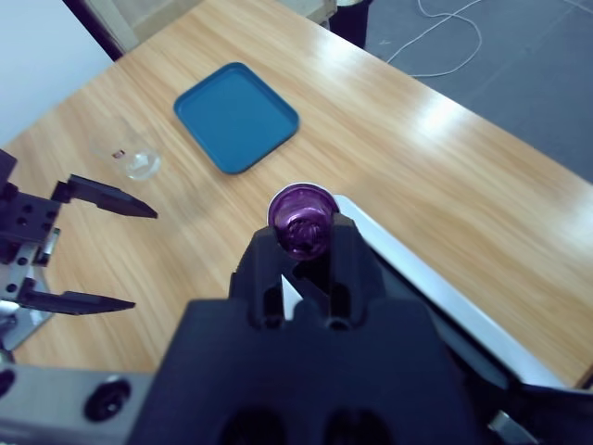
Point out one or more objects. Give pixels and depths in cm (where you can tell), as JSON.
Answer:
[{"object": "purple capsule", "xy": [298, 218]}, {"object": "tray", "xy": [236, 115], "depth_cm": 50.6}]

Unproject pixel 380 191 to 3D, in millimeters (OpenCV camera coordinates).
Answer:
(113, -66, 409)

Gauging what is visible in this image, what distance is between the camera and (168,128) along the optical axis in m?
0.526

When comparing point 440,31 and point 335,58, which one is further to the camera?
point 440,31

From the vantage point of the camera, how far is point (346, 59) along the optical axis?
20.21 inches

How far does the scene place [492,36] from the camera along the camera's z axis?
1.422 meters

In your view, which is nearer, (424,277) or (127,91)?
(424,277)

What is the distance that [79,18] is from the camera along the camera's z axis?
0.676 m

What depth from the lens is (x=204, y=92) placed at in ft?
1.781

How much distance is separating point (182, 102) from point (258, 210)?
30.2cm

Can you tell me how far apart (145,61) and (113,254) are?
455mm

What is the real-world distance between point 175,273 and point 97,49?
66.9 centimetres

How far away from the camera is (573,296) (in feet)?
1.046

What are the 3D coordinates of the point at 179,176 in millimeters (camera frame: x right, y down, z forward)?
(-219, -103, 481)

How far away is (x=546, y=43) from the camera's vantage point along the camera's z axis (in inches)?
53.37

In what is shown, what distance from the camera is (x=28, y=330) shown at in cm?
41.1

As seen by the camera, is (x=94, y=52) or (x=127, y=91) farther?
(x=94, y=52)

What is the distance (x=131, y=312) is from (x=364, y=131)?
1.501 ft
